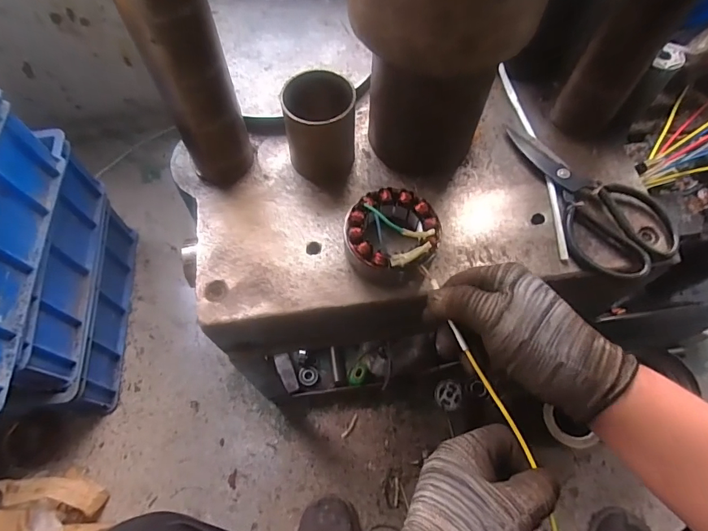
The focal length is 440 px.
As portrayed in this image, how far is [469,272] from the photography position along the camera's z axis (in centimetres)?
35.3

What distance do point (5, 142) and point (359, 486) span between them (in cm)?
73.5

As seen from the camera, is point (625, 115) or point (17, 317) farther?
point (17, 317)

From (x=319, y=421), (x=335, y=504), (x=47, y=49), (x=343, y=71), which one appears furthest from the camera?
(x=47, y=49)

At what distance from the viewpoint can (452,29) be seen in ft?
0.940

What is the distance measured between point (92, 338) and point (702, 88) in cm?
118.7

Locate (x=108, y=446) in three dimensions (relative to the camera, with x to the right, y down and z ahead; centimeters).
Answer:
(-43.9, 32.4, 75.5)

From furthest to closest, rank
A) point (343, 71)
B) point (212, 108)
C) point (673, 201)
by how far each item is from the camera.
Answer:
point (673, 201) → point (343, 71) → point (212, 108)

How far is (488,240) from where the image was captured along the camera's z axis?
43.9 centimetres

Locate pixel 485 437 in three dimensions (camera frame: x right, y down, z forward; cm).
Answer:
(9.5, 12.5, 32.2)

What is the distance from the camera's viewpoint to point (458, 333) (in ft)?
1.157

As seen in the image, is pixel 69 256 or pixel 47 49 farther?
pixel 47 49

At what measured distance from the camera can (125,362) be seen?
2.682 feet

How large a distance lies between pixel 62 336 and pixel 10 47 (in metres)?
0.684

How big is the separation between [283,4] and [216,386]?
63.5 centimetres

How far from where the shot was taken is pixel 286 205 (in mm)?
453

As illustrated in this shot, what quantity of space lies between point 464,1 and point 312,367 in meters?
0.660

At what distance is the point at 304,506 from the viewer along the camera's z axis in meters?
0.719

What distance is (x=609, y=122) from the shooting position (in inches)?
18.88

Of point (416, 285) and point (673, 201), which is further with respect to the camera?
point (673, 201)

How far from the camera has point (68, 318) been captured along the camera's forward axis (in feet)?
2.183

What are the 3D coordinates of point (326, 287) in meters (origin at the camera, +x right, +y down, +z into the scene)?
(-0.026, 0.021, 0.414)

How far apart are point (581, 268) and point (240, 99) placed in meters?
0.397
